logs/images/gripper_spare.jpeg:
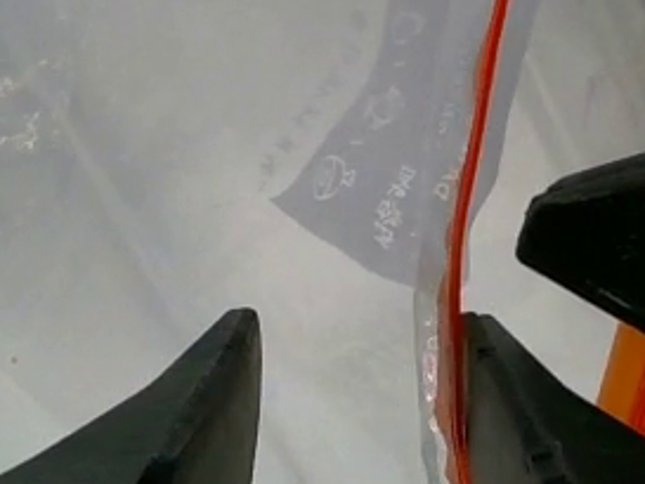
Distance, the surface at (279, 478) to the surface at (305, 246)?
9.8 centimetres
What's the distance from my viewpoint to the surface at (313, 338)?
38.0 centimetres
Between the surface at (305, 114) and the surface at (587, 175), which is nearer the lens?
the surface at (587, 175)
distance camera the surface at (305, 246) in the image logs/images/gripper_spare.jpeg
37.3 centimetres
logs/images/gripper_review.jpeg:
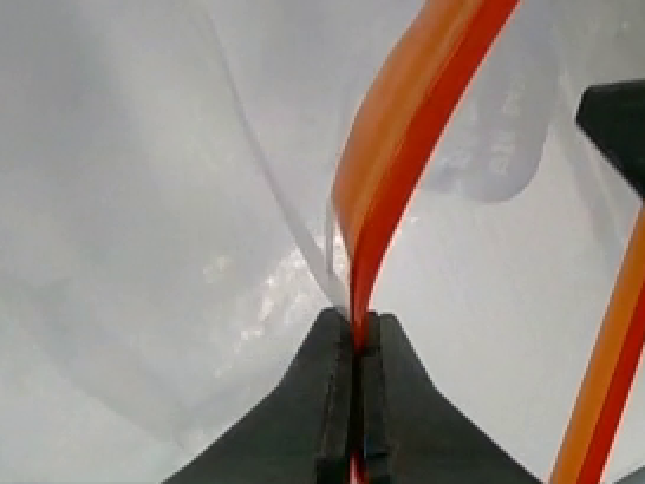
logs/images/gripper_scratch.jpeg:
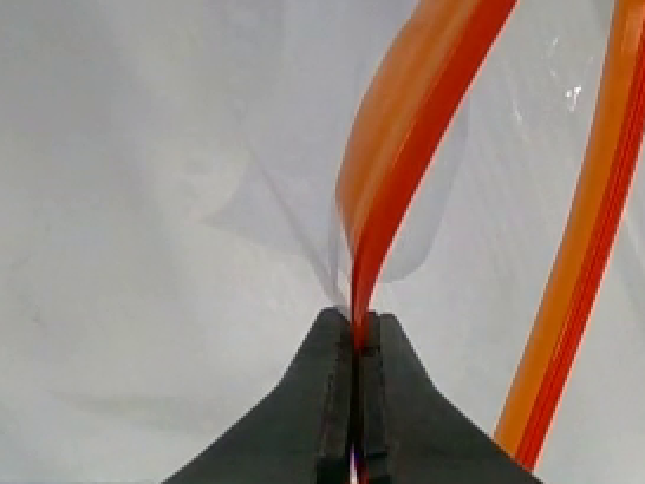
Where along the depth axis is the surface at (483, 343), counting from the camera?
36.0 centimetres
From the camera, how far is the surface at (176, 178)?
31.8 centimetres
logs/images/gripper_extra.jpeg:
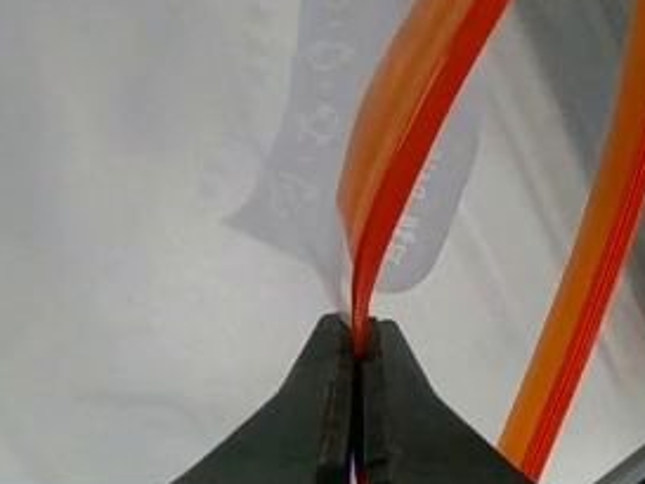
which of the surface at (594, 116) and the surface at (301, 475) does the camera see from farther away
the surface at (594, 116)
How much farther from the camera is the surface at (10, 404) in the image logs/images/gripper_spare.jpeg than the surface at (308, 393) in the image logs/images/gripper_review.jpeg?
24.7 centimetres
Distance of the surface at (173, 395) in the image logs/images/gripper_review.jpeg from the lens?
35.4 centimetres
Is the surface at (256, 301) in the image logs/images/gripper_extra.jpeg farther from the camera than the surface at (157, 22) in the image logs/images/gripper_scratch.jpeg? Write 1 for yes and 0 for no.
1
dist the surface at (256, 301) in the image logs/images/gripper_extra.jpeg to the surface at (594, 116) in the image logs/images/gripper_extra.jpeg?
17.5 centimetres
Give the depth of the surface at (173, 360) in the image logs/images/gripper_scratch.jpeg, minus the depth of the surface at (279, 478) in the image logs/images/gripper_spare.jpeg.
-5.4 centimetres
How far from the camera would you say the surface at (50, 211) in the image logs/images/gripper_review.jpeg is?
32.6 centimetres
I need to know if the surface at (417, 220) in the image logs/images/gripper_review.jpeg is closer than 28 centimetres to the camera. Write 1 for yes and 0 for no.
0
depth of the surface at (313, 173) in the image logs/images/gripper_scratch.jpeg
32.7 centimetres
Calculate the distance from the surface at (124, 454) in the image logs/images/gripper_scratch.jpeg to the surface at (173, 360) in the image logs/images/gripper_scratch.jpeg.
4.0 centimetres
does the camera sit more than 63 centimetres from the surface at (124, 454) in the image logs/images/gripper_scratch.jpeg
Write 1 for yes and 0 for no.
0
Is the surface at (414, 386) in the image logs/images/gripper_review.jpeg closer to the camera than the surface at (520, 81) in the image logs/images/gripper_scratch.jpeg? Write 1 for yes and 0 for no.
1
